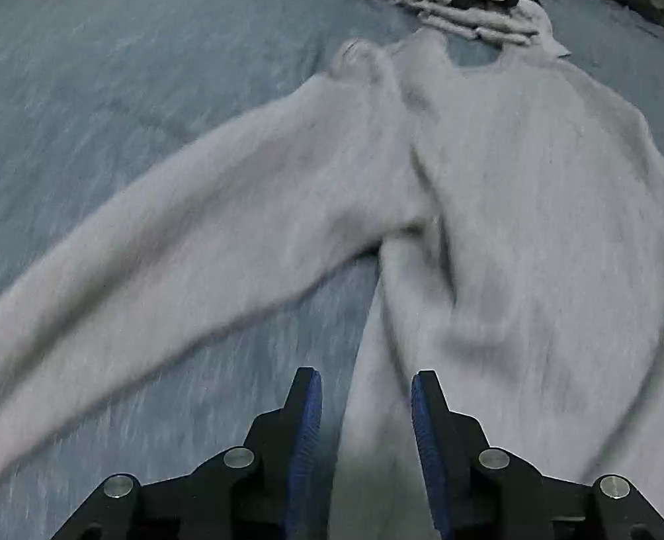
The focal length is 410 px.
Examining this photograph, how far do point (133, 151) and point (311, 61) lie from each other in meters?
0.206

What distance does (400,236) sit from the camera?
0.947 feet

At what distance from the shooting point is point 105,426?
0.206 m

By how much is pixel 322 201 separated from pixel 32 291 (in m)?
0.206

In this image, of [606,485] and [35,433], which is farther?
[35,433]

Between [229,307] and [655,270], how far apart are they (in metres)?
0.372

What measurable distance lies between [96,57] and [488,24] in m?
0.510

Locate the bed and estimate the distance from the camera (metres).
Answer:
(98,99), 0.326 metres

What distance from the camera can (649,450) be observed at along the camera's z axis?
22.7 cm

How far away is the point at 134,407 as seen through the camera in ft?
0.710

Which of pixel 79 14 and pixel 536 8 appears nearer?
pixel 79 14

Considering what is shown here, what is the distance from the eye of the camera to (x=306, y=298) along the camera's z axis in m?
0.273

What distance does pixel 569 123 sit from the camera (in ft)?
1.209

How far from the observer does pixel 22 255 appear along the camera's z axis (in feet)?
0.793

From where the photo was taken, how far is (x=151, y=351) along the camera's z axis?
23.3 centimetres

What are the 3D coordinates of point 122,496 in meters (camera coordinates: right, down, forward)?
(-0.042, 0.044, 0.064)

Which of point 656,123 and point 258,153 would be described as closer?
point 258,153

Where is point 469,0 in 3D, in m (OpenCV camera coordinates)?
(0.195, -0.400, 0.484)
